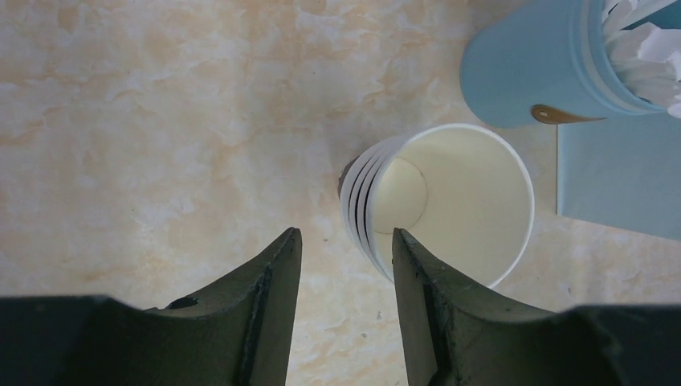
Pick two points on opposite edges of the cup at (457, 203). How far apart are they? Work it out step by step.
True size: about 10.6 cm
Edges: (358, 197), (533, 209)
Size in pixels = sqrt((533 - 358)^2 + (209 - 197)^2) = 175 px
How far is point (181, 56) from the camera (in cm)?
30.1
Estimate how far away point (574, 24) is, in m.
0.21
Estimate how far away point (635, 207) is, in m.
0.29
